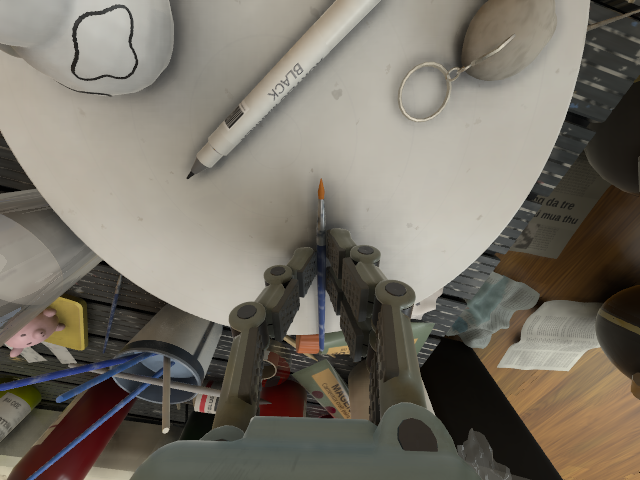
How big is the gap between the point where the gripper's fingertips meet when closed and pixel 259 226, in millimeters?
46

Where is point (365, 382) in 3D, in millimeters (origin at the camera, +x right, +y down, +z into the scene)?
(50, 158, 264)

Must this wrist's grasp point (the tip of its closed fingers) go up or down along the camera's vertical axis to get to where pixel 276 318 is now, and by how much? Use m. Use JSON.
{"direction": "down", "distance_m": 0.017}

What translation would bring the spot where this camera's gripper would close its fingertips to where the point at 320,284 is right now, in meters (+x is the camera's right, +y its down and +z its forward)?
(-0.001, 0.013, 0.010)

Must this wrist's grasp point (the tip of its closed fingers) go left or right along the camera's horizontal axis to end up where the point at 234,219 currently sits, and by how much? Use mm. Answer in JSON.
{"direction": "left", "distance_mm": 54}

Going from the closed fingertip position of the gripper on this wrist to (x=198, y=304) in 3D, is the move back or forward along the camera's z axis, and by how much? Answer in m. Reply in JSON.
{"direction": "forward", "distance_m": 0.035}

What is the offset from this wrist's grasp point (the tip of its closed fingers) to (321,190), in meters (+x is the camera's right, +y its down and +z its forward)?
(0.000, -0.042, -0.018)

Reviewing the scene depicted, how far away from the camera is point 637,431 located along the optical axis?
628 mm

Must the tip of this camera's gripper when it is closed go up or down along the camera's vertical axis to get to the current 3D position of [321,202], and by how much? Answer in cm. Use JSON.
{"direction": "up", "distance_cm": 3.7}

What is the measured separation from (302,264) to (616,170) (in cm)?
33.9

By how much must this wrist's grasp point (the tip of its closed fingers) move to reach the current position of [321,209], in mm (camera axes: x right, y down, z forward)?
(0, -33, -14)

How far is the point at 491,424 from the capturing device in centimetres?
33.8

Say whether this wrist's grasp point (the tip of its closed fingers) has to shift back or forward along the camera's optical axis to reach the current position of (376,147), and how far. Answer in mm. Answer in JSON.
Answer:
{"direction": "back", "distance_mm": 19}

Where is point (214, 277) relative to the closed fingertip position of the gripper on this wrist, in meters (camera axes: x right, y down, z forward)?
(-0.075, 0.010, 0.023)

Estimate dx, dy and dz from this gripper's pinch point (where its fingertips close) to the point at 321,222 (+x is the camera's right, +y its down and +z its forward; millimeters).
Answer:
(0, -26, -11)

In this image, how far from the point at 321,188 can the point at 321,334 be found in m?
0.110

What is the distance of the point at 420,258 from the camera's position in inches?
6.17

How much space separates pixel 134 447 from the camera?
0.329 meters

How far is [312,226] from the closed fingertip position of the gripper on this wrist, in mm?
25
